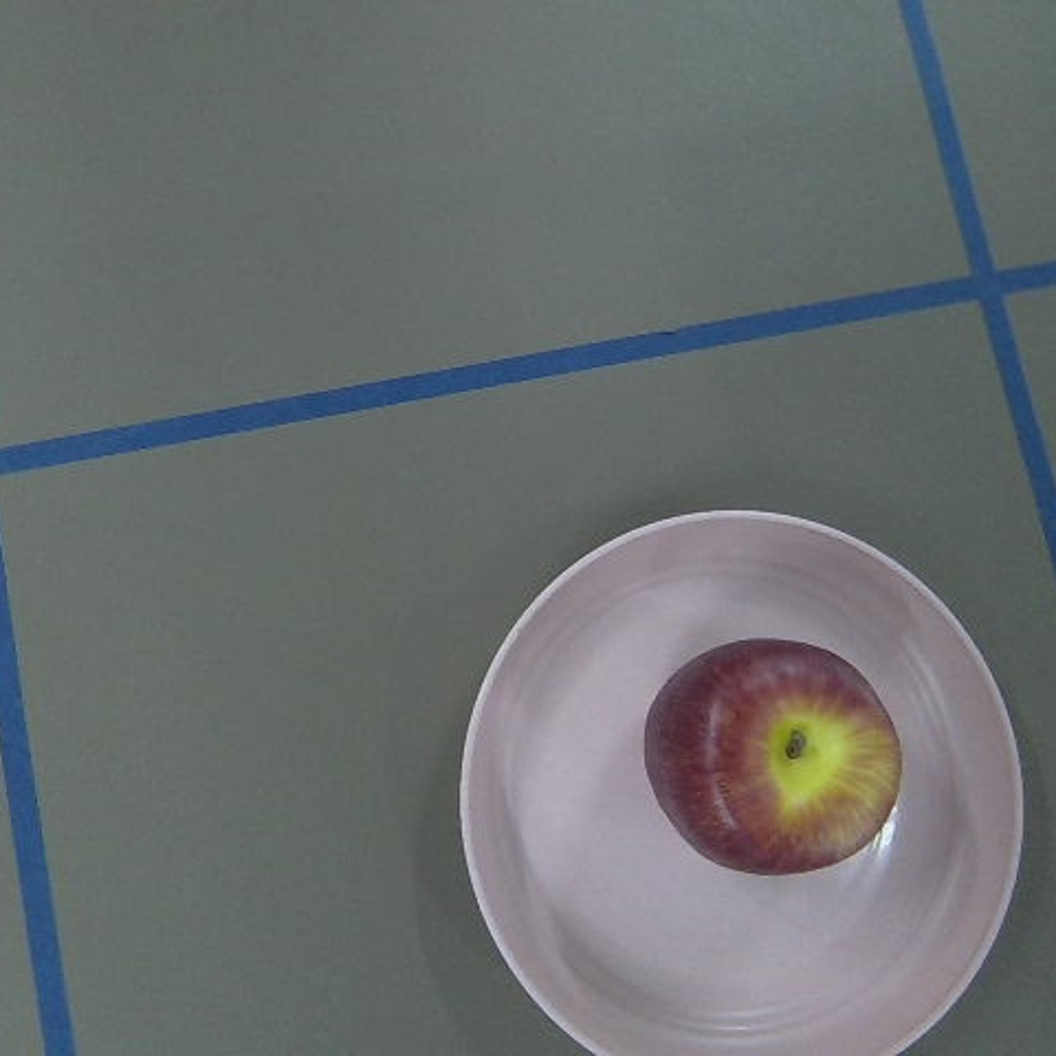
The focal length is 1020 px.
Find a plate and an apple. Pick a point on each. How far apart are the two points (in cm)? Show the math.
Plate: at (656, 951), depth ~ 36.6 cm
Apple: at (773, 764), depth ~ 31.5 cm
Offset across the image ~ 8.3 cm
Depth offset = 36.6 - 31.5 = 5.1 cm
Distance = sqrt(offset across the image**2 + depth offset**2) = sqrt(8.3**2 + 5.1**2) = 9.7 cm
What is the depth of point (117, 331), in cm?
39.4
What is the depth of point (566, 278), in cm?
40.7
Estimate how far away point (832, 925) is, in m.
0.370
